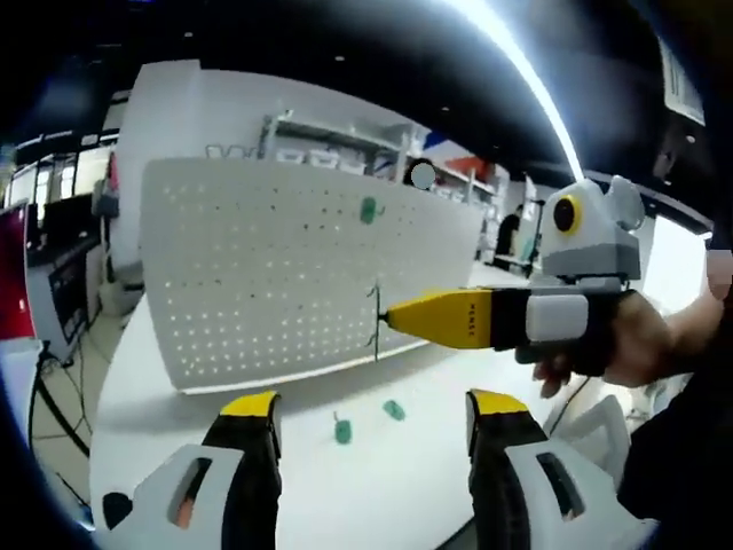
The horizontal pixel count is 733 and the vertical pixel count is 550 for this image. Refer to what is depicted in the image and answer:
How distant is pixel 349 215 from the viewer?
1.223 ft

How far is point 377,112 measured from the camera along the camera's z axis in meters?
2.806

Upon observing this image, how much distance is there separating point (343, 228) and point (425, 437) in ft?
1.197

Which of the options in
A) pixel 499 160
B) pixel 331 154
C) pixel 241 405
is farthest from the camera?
pixel 499 160

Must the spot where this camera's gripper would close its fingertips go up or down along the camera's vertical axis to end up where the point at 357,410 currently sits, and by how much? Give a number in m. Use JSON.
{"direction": "down", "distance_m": 0.173}

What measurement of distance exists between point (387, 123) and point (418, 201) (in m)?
3.267

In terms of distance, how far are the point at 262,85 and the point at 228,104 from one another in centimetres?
45.5

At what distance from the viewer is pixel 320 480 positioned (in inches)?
9.21

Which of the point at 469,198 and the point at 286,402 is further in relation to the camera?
the point at 469,198

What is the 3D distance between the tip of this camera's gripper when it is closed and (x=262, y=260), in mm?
256

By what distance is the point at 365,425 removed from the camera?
1.131ft

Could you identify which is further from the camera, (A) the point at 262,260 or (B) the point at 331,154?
(B) the point at 331,154

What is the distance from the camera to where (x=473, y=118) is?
276.8 cm

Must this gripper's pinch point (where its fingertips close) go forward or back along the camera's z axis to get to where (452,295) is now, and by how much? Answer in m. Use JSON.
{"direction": "back", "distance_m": 0.026}

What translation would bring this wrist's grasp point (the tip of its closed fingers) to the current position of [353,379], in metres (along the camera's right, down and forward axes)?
(-0.031, 0.146, 0.329)

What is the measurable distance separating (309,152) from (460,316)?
230.7 cm

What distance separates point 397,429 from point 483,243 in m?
4.374

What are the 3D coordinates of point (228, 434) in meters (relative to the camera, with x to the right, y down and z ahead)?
(-0.053, 0.058, 0.066)

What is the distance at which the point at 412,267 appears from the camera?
49.5cm

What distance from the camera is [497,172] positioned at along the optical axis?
407.2 cm

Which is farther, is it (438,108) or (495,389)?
(438,108)

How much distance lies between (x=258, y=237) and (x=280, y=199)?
5.9 cm

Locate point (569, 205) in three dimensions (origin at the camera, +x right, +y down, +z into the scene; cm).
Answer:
(12.9, -4.8, 11.3)

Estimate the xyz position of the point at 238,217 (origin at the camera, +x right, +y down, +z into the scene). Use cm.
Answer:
(-17.2, -8.3, 27.8)

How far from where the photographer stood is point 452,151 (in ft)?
12.422

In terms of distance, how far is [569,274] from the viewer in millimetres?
123

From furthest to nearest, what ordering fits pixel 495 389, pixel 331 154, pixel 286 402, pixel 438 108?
pixel 438 108 → pixel 331 154 → pixel 495 389 → pixel 286 402
